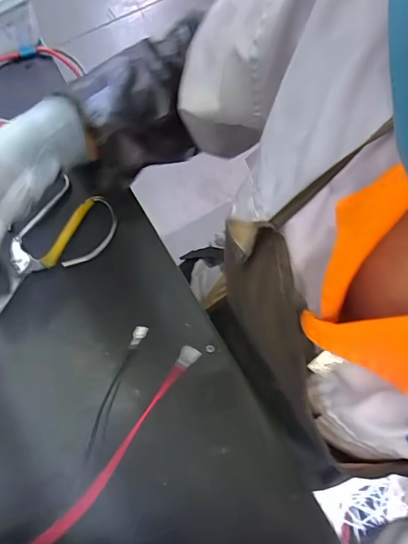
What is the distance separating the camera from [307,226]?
242 millimetres

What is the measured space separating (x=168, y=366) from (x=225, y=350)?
61 millimetres

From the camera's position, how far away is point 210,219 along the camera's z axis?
1.29m

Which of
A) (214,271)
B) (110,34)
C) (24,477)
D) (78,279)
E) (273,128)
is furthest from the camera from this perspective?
(110,34)

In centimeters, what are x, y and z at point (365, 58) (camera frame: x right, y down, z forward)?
(7.4, -9.8, 19.9)

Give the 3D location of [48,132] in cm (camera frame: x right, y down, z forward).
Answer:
(-11.9, -10.1, 27.4)

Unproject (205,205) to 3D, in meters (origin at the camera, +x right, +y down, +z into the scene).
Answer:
(-0.010, -0.206, 1.271)

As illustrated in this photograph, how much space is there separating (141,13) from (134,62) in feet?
4.74

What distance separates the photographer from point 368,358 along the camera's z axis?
0.20 metres

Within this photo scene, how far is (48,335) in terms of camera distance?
35.4 cm

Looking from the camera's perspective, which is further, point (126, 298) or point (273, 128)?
point (126, 298)

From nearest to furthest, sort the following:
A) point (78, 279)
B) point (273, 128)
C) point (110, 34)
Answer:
point (273, 128) → point (78, 279) → point (110, 34)

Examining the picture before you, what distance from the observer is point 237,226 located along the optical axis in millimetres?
291

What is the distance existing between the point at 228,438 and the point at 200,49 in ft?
1.12

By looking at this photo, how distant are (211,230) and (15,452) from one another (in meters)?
1.06

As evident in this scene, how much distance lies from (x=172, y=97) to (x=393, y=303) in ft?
0.86

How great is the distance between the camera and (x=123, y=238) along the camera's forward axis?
40.2cm

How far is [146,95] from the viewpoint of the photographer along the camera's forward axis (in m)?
0.34

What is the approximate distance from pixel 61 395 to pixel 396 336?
295 mm

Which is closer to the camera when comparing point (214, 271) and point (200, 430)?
point (200, 430)

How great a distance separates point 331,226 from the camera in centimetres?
24.0

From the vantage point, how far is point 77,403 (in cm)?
33.7
